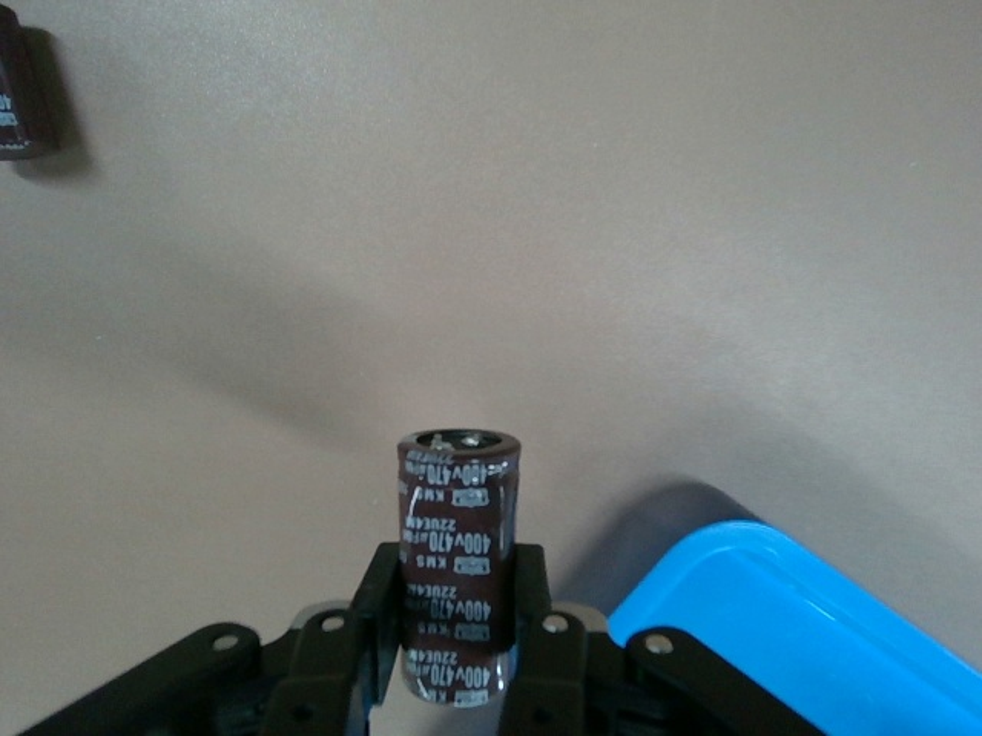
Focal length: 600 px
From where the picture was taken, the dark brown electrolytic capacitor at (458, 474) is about thirteen centimetres away.
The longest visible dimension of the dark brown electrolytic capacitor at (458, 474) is six centimetres.
